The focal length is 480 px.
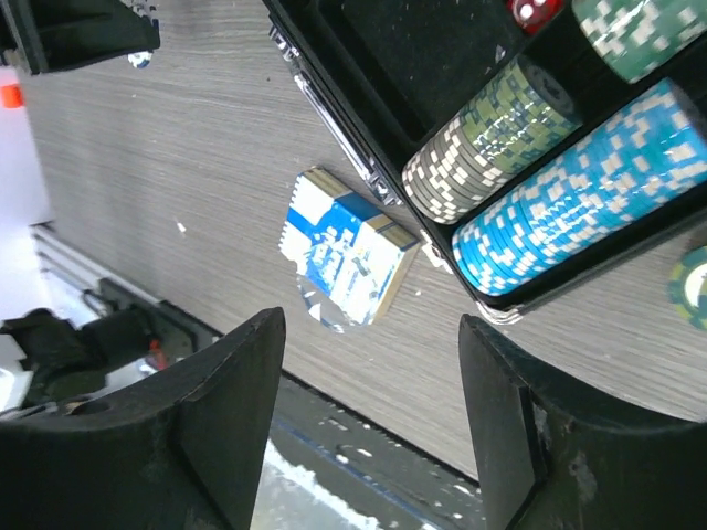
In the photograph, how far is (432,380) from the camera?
12.97 inches

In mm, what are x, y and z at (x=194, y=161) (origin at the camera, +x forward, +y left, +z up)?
(422, 137, 90)

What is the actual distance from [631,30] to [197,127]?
1.106 ft

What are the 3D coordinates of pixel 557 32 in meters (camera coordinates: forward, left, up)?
(0.192, -0.084, 0.096)

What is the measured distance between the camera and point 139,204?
512 millimetres

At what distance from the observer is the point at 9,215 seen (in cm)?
71.2

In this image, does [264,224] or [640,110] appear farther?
[264,224]

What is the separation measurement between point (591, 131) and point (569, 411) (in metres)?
0.150

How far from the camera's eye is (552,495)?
0.066m

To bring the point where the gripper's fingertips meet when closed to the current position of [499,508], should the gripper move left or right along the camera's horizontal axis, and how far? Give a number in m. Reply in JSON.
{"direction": "right", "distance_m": 0.025}

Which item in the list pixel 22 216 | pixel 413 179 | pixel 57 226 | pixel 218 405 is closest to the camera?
pixel 218 405

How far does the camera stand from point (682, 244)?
20.5 centimetres

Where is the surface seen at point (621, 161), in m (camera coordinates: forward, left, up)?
(0.168, -0.098, 0.038)

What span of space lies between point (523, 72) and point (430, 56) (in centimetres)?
7.4

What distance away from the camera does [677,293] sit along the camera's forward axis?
0.642 ft

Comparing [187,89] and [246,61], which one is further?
[187,89]

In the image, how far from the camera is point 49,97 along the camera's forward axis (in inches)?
22.29

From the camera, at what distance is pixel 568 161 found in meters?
0.186

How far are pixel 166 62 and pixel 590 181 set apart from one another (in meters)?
0.360

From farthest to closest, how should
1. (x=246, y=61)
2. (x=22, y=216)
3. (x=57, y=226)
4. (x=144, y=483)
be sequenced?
(x=22, y=216) → (x=57, y=226) → (x=246, y=61) → (x=144, y=483)

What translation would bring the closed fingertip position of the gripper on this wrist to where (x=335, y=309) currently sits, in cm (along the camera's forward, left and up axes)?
(17.7, 1.7, -1.3)

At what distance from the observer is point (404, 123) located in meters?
0.255

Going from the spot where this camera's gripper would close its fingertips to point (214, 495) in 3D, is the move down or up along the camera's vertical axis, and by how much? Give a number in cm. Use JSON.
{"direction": "down", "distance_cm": 2.4}

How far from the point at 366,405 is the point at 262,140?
0.221 meters

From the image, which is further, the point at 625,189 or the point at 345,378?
the point at 345,378

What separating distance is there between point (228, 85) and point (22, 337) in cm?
32.0

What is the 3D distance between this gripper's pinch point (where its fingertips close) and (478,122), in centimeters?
10.4
